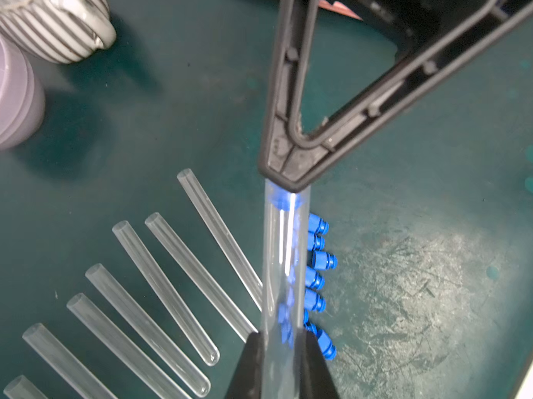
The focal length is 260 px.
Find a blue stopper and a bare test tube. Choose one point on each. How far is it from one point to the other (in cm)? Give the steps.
Blue stopper: at (323, 260), depth ≈ 22.5 cm
Bare test tube: at (99, 276), depth ≈ 24.3 cm
Gap in the image plane ≈ 20.8 cm
Depth gap = 24.3 - 22.5 = 1.8 cm
Distance = √(gap in the image plane² + depth gap²) = √(20.8² + 1.8²) = 20.9 cm
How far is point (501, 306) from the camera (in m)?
0.22
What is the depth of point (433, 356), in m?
0.22
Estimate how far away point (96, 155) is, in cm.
26.1
